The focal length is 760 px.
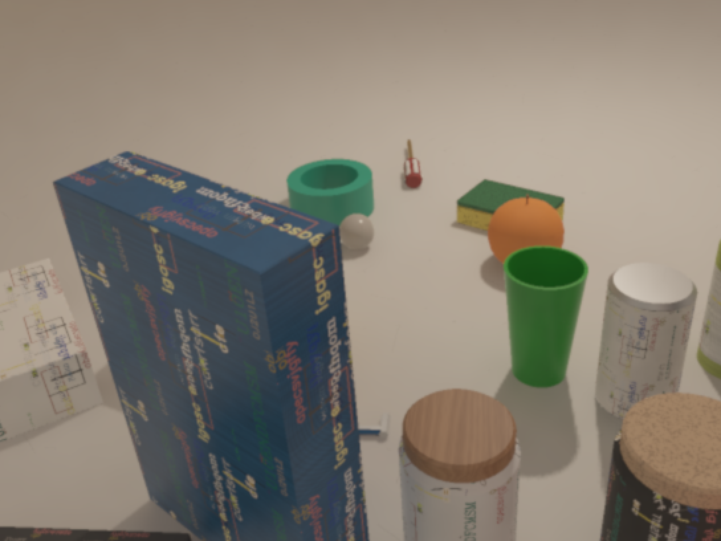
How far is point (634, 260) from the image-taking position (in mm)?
851

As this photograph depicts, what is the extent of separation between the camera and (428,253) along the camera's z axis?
894mm

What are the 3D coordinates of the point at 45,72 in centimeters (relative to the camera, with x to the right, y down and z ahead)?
(-70.1, -44.1, 166.4)

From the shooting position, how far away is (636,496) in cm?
43.1

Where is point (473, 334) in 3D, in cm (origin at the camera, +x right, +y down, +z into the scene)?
(11.2, 6.4, 75.7)

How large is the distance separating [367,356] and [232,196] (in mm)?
353

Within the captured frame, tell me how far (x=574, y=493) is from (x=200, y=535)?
0.928 ft

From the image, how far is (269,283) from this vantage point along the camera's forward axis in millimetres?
357

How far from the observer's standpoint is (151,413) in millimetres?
518

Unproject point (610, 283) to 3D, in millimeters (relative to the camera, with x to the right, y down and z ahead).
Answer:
(198, 10, 607)

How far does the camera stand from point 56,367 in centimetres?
66.7

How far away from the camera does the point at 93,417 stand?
69.2 centimetres

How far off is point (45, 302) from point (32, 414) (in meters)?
0.120

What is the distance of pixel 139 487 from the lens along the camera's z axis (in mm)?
617

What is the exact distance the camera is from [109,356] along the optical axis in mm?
523
